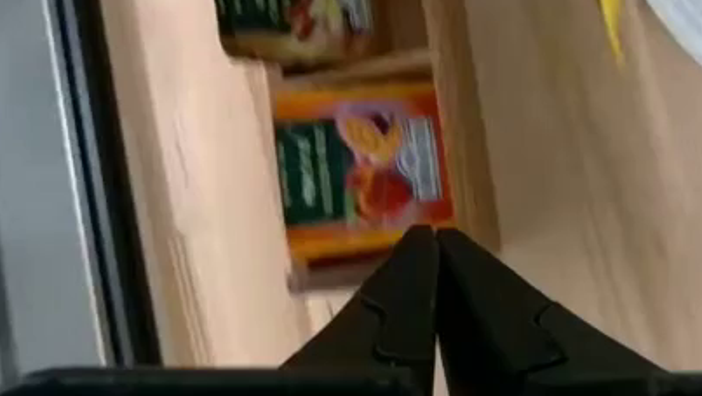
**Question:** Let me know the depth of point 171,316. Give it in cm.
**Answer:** About 32.0 centimetres

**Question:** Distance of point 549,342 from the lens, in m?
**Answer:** About 0.064 metres

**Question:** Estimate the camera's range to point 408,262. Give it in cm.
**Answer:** About 8.8 centimetres

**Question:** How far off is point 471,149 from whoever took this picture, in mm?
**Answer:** About 221 millimetres

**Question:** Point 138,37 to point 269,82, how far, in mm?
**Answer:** About 138 millimetres

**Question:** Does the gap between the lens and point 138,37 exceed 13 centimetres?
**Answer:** Yes

